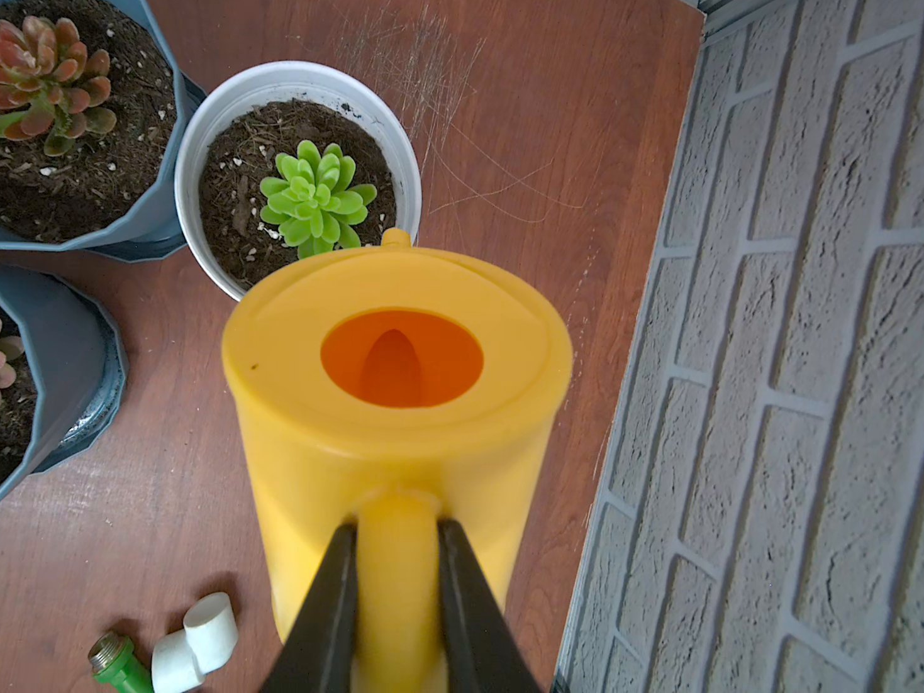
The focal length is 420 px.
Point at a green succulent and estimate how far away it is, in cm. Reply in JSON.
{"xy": [313, 207], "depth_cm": 23.3}
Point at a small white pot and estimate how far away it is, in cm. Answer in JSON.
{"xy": [279, 81], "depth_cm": 23.3}
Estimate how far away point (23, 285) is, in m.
0.218
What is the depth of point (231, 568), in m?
0.350
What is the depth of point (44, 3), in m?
0.219
